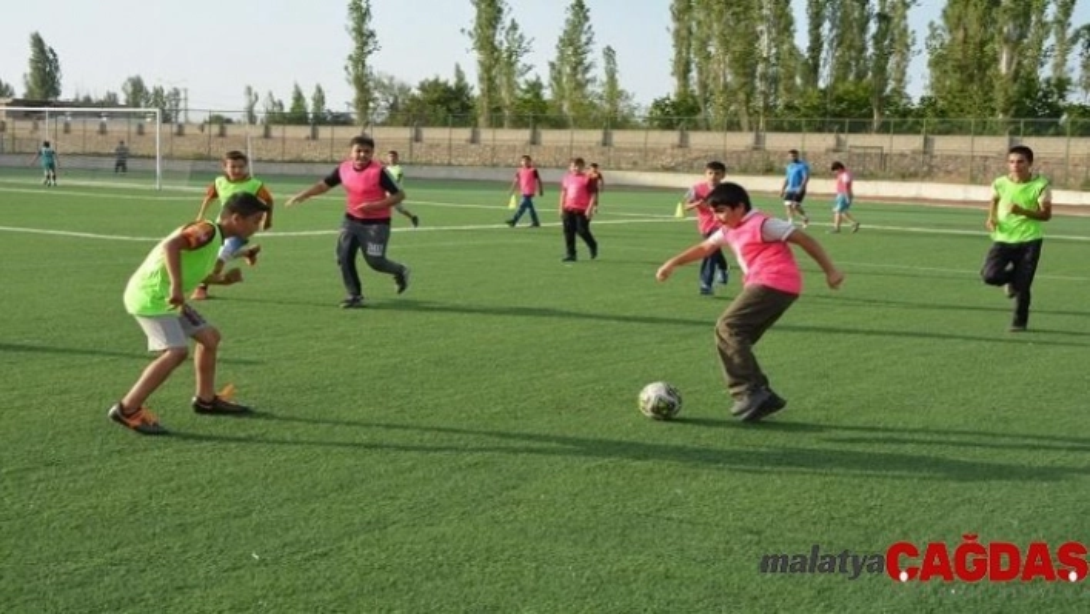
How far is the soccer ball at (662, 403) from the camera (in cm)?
736.7
